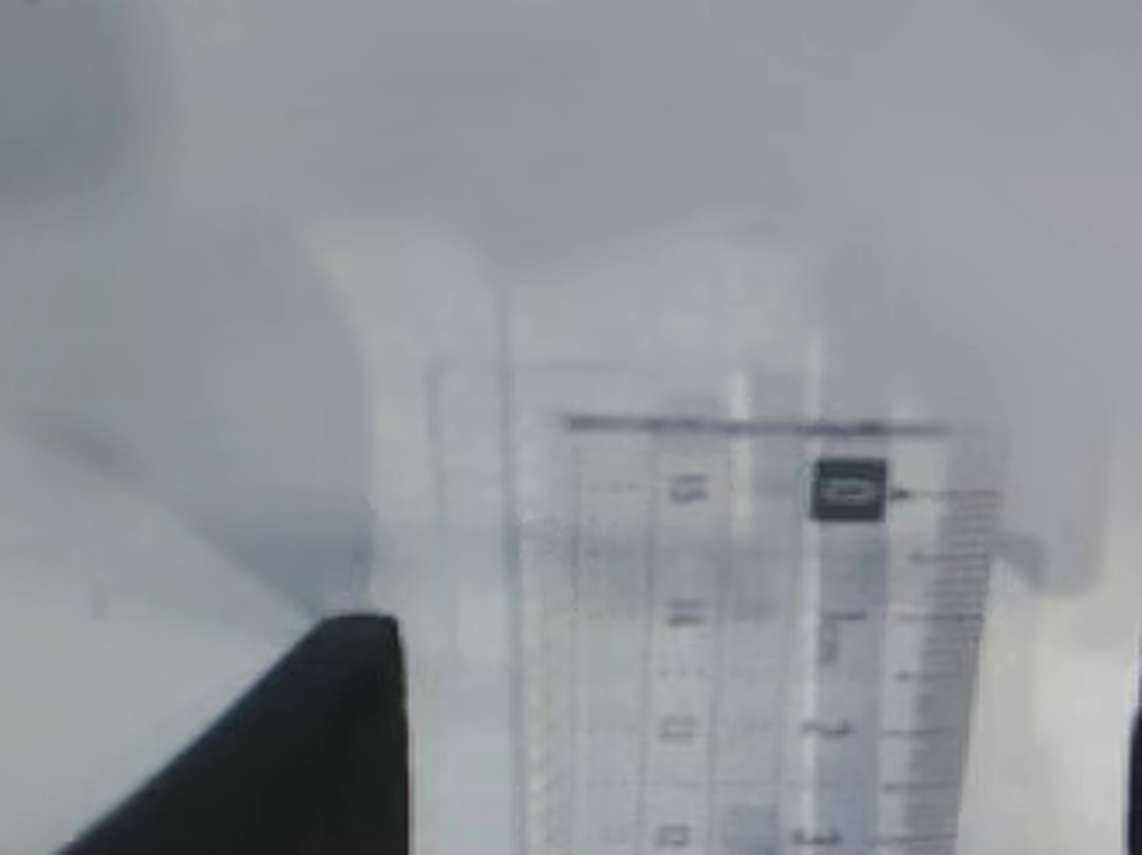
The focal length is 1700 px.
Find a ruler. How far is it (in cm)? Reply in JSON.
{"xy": [756, 576], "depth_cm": 13.5}
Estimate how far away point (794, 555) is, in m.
0.14
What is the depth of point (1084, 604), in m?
0.14
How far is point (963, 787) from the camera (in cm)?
14.2
